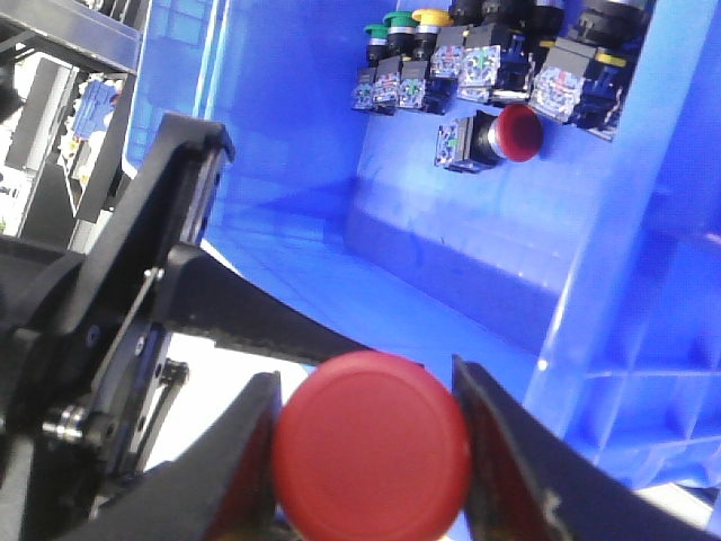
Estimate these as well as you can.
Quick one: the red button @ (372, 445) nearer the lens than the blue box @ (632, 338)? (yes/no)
yes
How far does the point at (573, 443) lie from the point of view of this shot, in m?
0.156 meters
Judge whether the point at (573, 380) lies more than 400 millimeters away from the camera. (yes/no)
no
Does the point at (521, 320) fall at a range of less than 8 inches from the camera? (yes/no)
no
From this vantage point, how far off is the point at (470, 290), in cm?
39.7 centimeters
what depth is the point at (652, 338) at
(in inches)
6.2 inches
